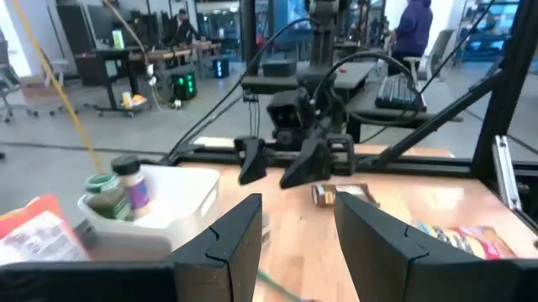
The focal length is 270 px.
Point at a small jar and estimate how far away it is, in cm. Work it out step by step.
Pixel: (126, 164)
Endpoints: (121, 156), (147, 212)
Size in the image = √((147 − 121)² + (212 − 156)²) = 62 px
Physical size ≈ 11.3 cm
Distance from the camera = focal length × physical size ÷ size in the image = 270 × 11.3 ÷ 62 = 49.2 cm
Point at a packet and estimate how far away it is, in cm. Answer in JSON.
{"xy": [324, 191], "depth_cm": 52.5}
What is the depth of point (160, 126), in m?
3.530
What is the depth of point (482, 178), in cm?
59.0
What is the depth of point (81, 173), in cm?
243.7
